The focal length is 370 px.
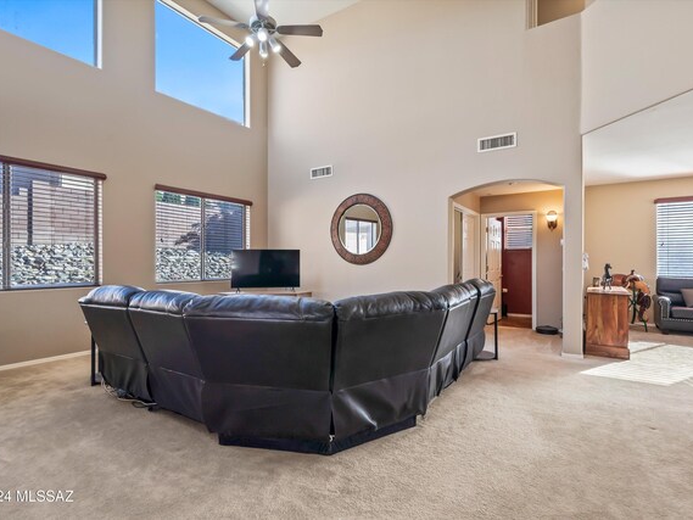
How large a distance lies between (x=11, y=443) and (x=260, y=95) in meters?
6.28

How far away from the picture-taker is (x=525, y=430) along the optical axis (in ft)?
8.17

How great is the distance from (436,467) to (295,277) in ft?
13.9

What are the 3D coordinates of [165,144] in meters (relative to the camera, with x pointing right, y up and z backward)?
(-2.66, 1.70, -5.51)

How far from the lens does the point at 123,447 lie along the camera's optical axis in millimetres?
2348

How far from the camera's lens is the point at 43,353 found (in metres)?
4.34

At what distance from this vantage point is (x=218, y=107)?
20.8 feet

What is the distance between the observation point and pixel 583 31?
424cm

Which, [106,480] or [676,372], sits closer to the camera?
[106,480]

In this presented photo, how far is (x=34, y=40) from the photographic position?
4.29m

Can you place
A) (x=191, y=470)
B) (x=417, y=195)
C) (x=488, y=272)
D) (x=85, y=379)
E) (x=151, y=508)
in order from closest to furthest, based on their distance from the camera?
1. (x=151, y=508)
2. (x=191, y=470)
3. (x=85, y=379)
4. (x=417, y=195)
5. (x=488, y=272)

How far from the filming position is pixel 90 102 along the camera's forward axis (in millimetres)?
4729

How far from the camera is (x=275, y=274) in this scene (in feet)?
19.5

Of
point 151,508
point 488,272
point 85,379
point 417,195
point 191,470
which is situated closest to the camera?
point 151,508

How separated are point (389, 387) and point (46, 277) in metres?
4.32

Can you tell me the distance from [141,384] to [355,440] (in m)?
1.77

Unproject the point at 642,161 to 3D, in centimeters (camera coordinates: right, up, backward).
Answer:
(424, 141, -517)

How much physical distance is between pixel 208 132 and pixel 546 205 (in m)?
5.83

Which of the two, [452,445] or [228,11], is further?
[228,11]

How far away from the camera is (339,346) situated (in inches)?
81.9

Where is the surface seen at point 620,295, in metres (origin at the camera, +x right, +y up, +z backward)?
(3.29, -0.42, -4.34)

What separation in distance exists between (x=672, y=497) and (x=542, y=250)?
506cm

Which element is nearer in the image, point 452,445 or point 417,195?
point 452,445
